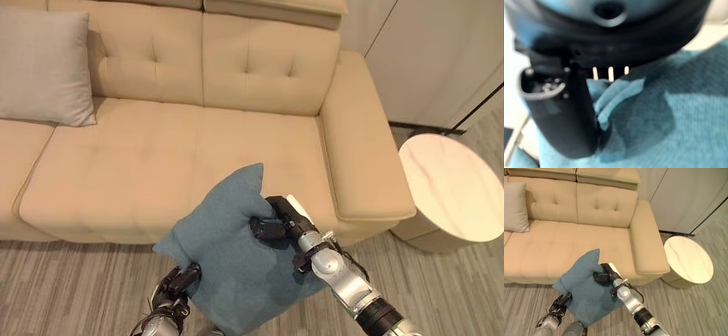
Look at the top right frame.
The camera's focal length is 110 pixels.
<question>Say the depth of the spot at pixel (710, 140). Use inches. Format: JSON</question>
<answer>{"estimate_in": 2.9}</answer>
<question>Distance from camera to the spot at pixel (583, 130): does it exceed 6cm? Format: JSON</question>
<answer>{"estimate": true}</answer>
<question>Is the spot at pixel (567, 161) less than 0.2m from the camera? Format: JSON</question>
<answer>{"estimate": true}</answer>
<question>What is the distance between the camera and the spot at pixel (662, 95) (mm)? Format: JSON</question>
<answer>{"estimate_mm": 92}</answer>
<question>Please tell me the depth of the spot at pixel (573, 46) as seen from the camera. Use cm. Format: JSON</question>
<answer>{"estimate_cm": 6.1}</answer>
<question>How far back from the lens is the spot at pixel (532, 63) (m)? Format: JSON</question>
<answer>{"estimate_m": 0.075}</answer>
